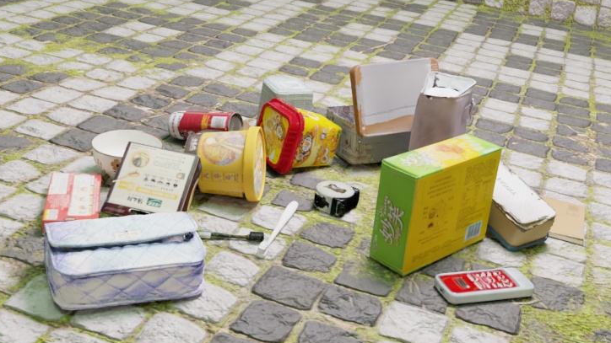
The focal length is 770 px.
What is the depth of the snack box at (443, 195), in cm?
113.2
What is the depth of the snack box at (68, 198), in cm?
113.5
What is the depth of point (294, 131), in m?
1.321
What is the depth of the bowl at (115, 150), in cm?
125.1
